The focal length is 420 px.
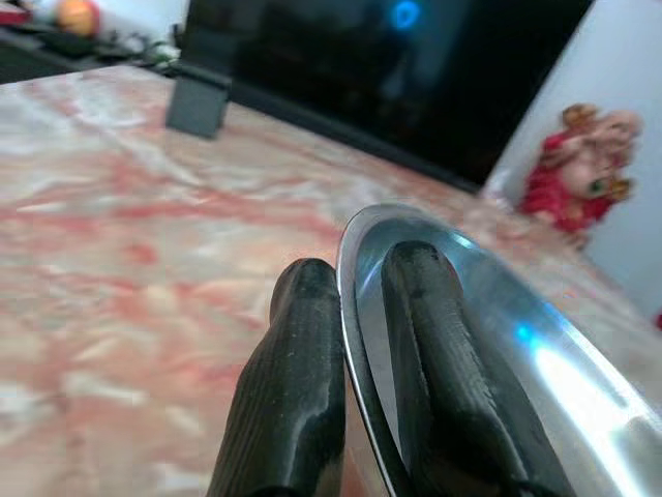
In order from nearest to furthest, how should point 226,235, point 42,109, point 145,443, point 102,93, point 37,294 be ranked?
1. point 145,443
2. point 37,294
3. point 226,235
4. point 42,109
5. point 102,93

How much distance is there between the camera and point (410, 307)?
2.96 inches

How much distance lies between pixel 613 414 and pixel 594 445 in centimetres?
2.1

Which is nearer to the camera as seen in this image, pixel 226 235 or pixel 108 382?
pixel 108 382

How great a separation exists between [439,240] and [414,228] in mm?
25

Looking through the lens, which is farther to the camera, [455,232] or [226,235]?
[226,235]

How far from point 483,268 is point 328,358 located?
167 millimetres

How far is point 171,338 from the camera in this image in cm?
24.5

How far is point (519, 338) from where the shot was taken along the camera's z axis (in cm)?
21.4

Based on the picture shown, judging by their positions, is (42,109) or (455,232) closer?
(455,232)

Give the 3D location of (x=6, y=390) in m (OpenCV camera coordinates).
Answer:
(-0.147, 0.062, 0.187)

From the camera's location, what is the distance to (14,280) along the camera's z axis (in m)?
0.239

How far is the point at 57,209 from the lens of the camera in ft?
1.009

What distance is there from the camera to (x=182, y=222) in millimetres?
356

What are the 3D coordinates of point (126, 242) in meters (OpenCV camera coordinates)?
(-0.151, -0.006, 0.304)

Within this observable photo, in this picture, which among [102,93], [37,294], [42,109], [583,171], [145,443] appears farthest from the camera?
[583,171]

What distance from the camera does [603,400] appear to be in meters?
0.201

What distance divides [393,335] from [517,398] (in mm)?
28

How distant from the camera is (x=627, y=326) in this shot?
0.541 m

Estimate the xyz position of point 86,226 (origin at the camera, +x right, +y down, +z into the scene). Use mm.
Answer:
(-180, -18, 303)

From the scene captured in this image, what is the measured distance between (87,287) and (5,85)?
14.25 inches

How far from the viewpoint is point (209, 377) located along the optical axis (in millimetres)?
233

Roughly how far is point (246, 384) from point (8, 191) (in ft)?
1.105
